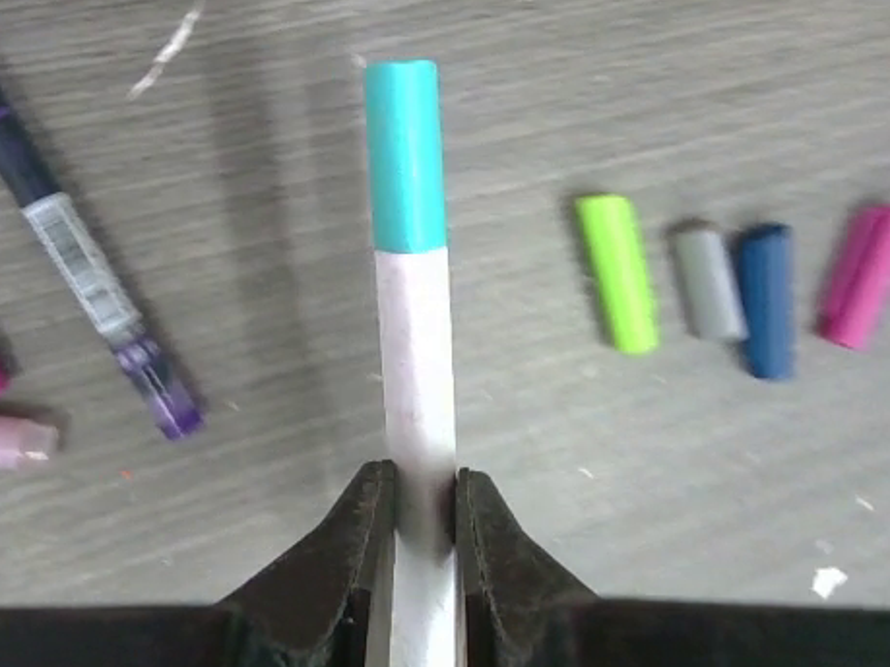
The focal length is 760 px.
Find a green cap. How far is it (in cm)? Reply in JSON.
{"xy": [607, 218], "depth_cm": 18.5}
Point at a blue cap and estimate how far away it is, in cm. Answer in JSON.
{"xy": [766, 287], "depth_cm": 20.2}
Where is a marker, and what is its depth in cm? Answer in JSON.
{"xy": [400, 88], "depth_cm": 11.7}
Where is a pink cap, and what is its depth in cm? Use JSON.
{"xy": [883, 233], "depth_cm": 20.8}
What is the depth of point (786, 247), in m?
0.200
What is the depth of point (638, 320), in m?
0.194
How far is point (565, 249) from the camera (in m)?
0.196
